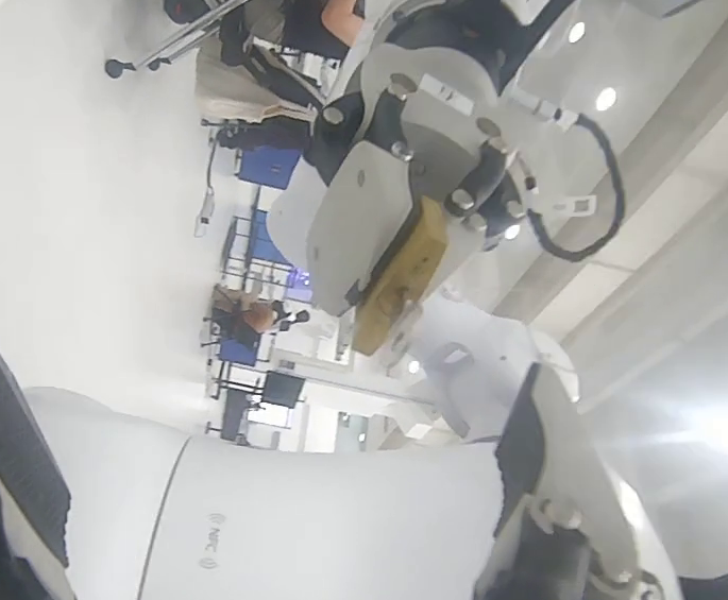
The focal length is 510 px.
1. How far into the scene is the spot at pixel x=233, y=338, counting from the camera? (Unit: m) Just the number.
5.5
2. How far into the scene is the spot at pixel x=267, y=344, counting from the camera? (Unit: m) Just the number.
5.9
3. Of the two, the padlock at x=401, y=277 and the spot at pixel x=604, y=300, which is closest to the camera?
padlock at x=401, y=277
4. Camera distance of the spot at pixel x=226, y=202? (Unit: m) Just the number.
4.8
5. Roughly how much farther back than the spot at pixel x=309, y=582 is the spot at pixel x=693, y=139? (Unit: m) Just the number.
4.4
